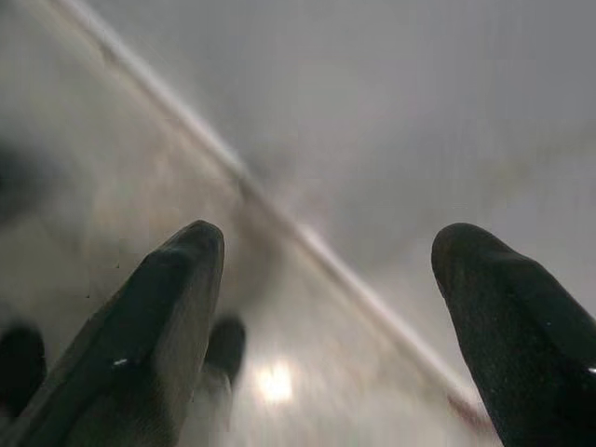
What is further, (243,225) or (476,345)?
(243,225)

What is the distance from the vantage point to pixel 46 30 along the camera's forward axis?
2.709 ft

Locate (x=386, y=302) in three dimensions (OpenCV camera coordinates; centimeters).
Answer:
(13.8, 13.1, 60.2)

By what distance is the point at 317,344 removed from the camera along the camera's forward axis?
2.219 feet

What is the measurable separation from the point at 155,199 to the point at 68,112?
0.996 ft

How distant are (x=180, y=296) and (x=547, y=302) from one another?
0.207 feet

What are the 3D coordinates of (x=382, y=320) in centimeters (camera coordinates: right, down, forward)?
(14.2, 17.5, 65.4)

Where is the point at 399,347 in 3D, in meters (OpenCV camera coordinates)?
(0.179, 0.233, 0.686)

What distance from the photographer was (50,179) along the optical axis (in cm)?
74.7

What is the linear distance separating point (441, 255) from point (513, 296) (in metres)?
0.030

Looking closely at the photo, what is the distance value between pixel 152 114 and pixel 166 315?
0.689 metres

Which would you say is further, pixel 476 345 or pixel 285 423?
pixel 285 423

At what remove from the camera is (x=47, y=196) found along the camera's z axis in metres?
0.737

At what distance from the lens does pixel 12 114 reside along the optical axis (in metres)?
0.803

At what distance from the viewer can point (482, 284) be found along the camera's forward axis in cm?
7.6

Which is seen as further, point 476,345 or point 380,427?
point 380,427

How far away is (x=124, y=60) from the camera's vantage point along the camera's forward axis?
2.131 ft

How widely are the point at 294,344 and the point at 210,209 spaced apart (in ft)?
0.938

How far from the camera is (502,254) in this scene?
0.080m

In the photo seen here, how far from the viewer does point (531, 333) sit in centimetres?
6.2

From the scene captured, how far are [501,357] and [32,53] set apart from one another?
104.7cm
